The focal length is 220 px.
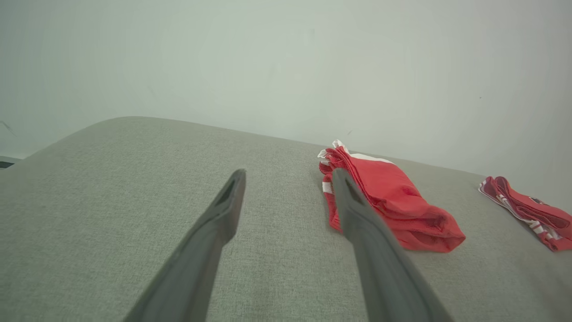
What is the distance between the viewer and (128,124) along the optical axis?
0.42 metres

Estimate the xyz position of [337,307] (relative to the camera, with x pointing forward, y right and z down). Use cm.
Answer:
(19.4, 4.8, 12.7)

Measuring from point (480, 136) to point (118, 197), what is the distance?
0.99 meters

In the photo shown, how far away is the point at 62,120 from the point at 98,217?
0.64 meters

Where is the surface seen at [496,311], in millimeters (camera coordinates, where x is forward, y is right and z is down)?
(218, 232, 157)

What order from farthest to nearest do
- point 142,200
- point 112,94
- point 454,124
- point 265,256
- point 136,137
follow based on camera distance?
1. point 454,124
2. point 112,94
3. point 136,137
4. point 142,200
5. point 265,256

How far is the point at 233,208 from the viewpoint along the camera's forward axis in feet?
0.28

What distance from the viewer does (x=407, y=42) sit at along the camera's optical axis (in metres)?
0.57

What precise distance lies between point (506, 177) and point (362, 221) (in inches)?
43.65

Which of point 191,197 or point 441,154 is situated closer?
point 191,197

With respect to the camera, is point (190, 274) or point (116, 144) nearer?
point (190, 274)

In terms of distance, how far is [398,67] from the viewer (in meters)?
0.60

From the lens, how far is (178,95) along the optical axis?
0.59 meters

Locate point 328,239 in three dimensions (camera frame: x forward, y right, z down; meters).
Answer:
(0.250, 0.050, 0.082)

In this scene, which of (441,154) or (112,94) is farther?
(441,154)

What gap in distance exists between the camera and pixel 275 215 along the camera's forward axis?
0.26 metres

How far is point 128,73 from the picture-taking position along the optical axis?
0.56 m

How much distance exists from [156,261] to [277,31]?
0.57 metres

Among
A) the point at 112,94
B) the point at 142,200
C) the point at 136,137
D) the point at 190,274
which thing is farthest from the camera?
the point at 112,94

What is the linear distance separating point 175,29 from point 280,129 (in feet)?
1.21

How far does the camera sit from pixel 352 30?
54.9 centimetres

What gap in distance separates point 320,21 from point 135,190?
559 mm

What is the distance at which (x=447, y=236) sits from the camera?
0.25 meters
